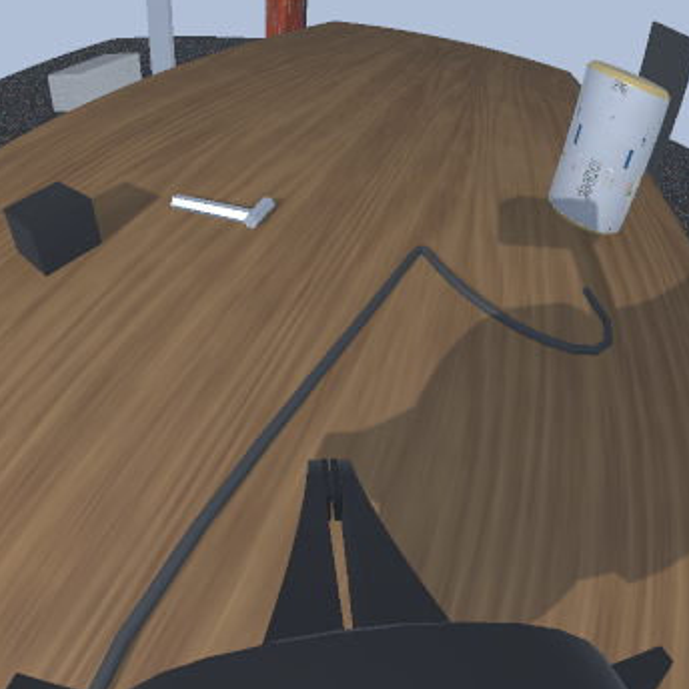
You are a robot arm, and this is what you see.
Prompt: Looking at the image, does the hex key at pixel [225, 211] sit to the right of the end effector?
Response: no

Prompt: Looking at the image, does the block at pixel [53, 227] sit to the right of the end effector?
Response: no

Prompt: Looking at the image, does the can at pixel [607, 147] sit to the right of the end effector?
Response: yes

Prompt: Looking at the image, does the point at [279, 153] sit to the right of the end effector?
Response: no

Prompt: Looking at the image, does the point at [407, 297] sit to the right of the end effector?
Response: yes

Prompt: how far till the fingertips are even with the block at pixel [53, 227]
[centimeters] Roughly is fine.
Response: 8 centimeters

